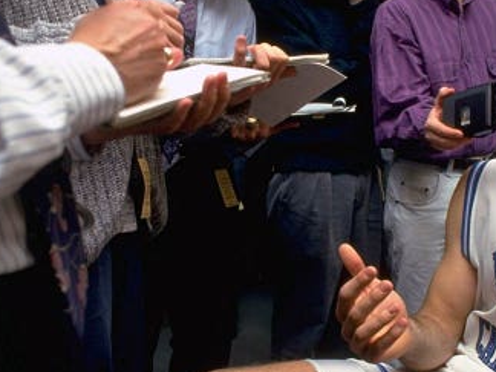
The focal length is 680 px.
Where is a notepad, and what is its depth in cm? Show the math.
Position in the image: (184, 89)
Opposite edges: (106, 124), (265, 71)
Span in pixels = √((265 - 106)² + (124 - 71)²) = 168 px
Real span ≈ 25.9 cm
Distance from the camera = focal length × real span / span in pixels = 680 × 25.9 / 168 = 104.8 cm
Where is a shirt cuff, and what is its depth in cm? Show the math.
Position in the image: (81, 81)
Opposite edges: (46, 45), (114, 115)
Span in pixels = √((114 - 46)² + (115 - 45)²) = 98 px
Real span ≈ 11.6 cm
Distance from the camera = focal length × real span / span in pixels = 680 × 11.6 / 98 = 80.5 cm
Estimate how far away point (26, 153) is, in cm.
73.0
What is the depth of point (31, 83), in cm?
74.9
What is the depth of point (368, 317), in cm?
122.5
